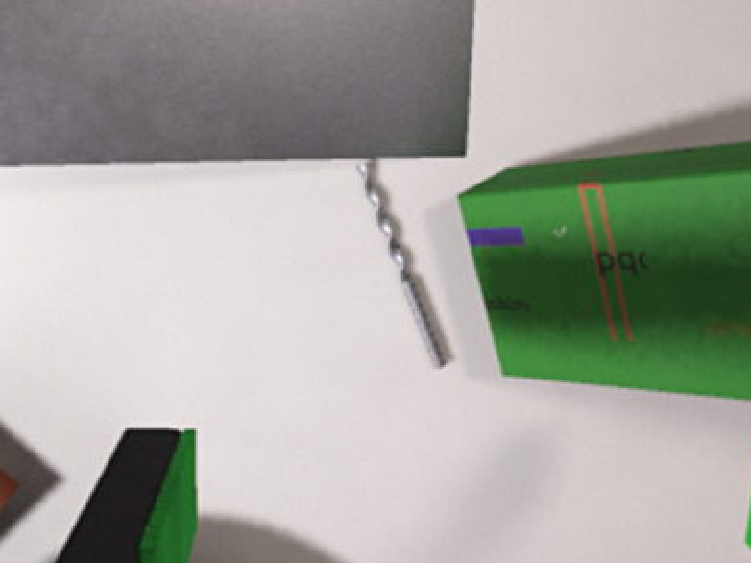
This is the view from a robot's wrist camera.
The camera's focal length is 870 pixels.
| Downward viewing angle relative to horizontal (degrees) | 73 |
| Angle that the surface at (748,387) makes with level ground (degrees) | 41 |
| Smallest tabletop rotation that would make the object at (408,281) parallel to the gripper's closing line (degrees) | 67 |
